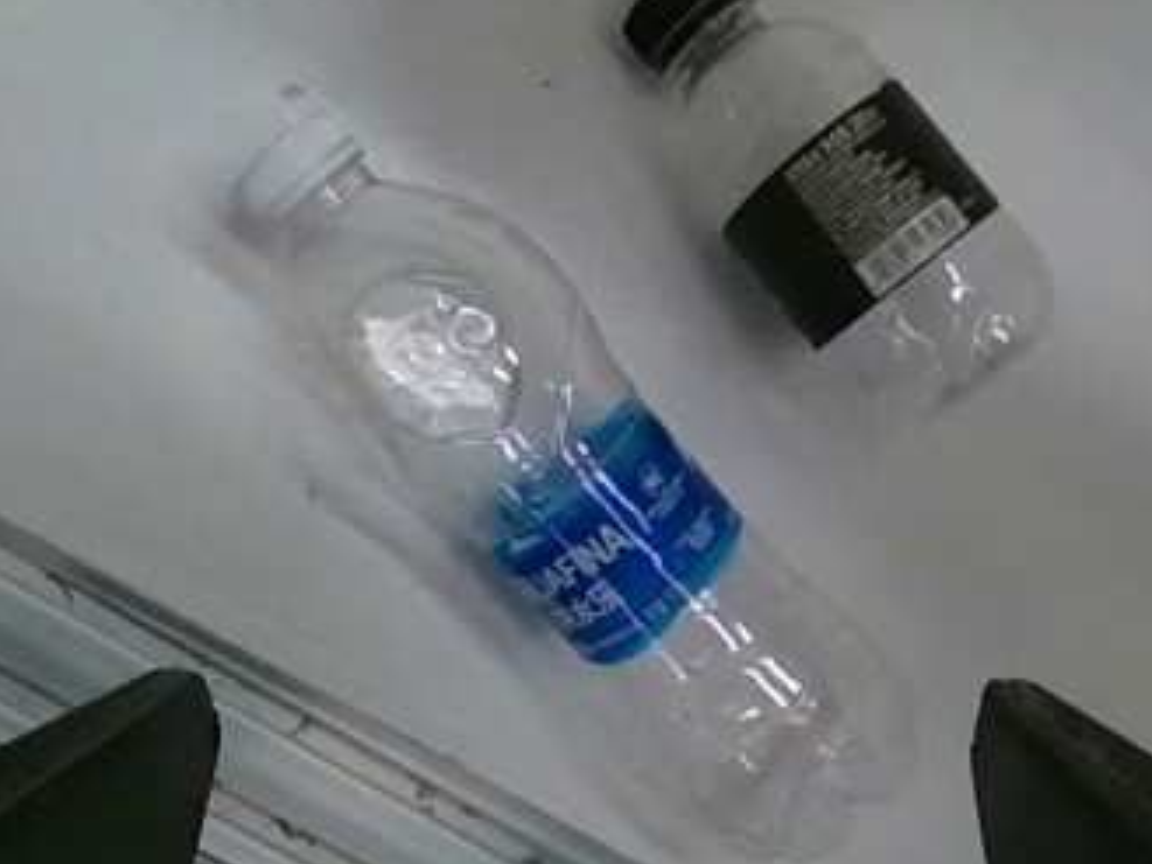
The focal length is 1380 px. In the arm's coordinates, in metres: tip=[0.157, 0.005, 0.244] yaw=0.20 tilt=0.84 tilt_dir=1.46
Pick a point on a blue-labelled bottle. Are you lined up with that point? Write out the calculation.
Blue-labelled bottle: at (744, 694)
Spot straight below the gripper: (347, 533)
Error right in the picture ≈ 0.095 m
Error up in the picture ≈ -0.040 m
Picture right, in the arm's axes = (cos(yaw), sin(yaw)) = (cos(0.20), sin(0.20)) = (0.980, 0.199)
Picture up, in the arm's axes = (-sin(yaw), cos(yaw)) = (-0.199, 0.980)
Move = error right × picture right + error up × picture up = 0.095 × (0.980, 0.199) + (-0.040) × (-0.199, 0.980) = (0.101, -0.020) m
New position = tip + move = (0.157, 0.005) + (0.101, -0.020) = (0.258, -0.015) m
Distance to move = √(0.101² + (-0.020)²) = 0.103 m
Lined up (within 0.02 m)? 0.103 ≥ 0.02, so no
